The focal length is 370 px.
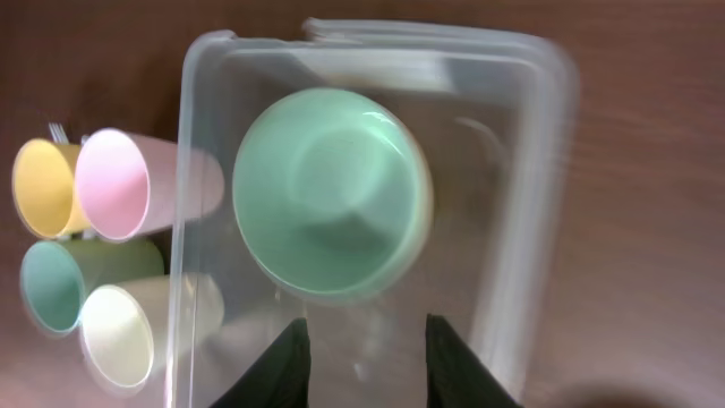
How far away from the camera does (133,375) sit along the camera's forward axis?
27.0 cm

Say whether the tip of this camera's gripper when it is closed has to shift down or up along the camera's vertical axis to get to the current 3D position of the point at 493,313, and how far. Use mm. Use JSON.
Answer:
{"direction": "down", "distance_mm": 39}

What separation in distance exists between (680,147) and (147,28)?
0.430 meters

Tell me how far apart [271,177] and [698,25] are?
0.255 meters

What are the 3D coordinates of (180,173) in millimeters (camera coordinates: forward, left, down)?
(212, 104, -17)

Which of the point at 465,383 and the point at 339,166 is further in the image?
the point at 339,166

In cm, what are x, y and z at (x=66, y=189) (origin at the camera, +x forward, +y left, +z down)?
(31.3, 25.2, -1.1)

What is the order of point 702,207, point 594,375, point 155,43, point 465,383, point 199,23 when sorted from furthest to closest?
point 155,43 → point 199,23 → point 594,375 → point 702,207 → point 465,383

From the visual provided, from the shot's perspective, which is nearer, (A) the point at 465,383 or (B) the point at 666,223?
(A) the point at 465,383

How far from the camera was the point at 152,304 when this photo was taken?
10.33 inches

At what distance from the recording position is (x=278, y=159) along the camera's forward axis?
24.4 cm

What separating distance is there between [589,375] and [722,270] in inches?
3.65

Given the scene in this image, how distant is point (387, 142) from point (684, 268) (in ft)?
0.602

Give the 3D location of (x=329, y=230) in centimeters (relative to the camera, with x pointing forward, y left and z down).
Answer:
(25.9, 2.1, 2.0)

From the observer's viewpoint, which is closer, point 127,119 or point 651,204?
point 651,204

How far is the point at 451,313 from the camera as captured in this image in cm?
25.5

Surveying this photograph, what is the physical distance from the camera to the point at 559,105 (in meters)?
0.221

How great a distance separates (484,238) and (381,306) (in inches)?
3.60

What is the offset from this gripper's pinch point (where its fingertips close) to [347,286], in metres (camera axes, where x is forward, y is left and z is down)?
(0.131, 0.007, 0.016)

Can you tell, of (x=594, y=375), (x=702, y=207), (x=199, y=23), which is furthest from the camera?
(x=199, y=23)

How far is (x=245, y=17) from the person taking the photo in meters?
0.305

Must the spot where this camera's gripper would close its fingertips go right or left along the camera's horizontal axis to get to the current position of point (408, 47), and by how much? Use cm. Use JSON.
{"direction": "right", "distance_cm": 2.2}

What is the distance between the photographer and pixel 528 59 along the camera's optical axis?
140 mm

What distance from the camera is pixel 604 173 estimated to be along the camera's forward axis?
21.5 centimetres

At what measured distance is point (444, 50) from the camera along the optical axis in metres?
0.157

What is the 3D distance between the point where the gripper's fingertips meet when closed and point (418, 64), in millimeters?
135

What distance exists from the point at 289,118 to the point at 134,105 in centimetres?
22.7
